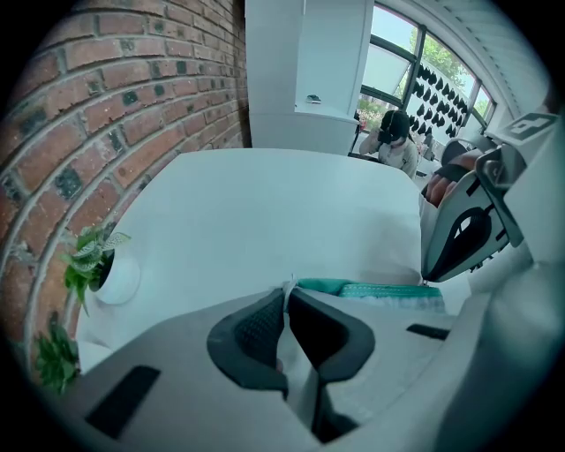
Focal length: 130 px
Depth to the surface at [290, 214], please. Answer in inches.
The distance between the camera and the surface at [290, 214] comes out to 6.5 inches.
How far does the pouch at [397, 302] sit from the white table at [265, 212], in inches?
The straight-line distance between the white table at [265, 212] and the pouch at [397, 302] is 6.6 inches.
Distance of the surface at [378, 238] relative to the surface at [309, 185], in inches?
The straight-line distance between the surface at [309, 185] and the surface at [378, 238] is 4.9 inches.
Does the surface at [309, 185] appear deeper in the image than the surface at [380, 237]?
Yes.
